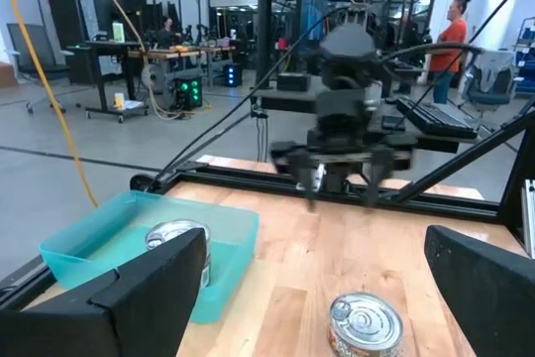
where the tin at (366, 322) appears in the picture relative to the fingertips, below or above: below
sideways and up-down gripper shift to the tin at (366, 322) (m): 0.083 right; 0.227 down
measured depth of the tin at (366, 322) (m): 0.375
